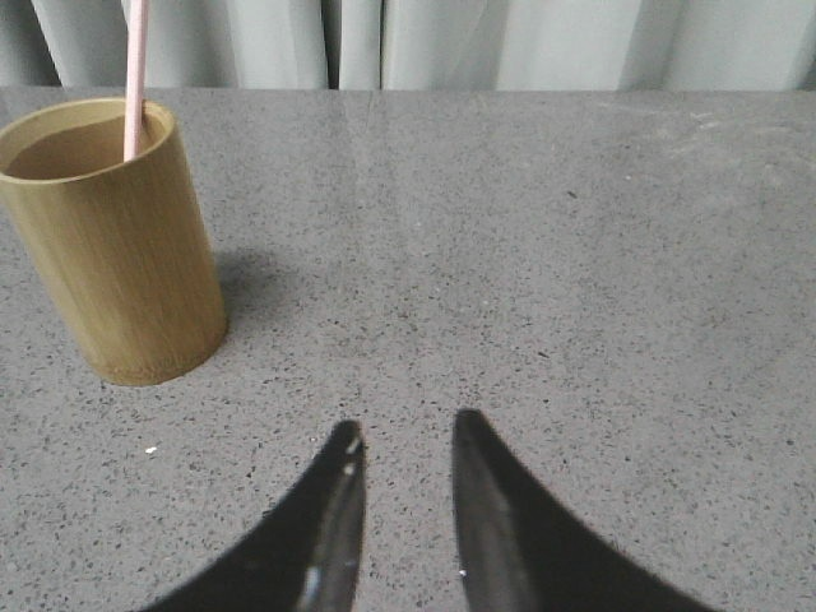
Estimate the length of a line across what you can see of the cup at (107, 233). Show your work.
Actual size ≈ 14.7 cm
Endpoints: (73, 102), (147, 384)
Apparent size = √((147 - 73)² + (384 - 102)²) = 292 px
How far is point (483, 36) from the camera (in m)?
0.62
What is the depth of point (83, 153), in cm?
32.0
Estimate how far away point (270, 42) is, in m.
0.61
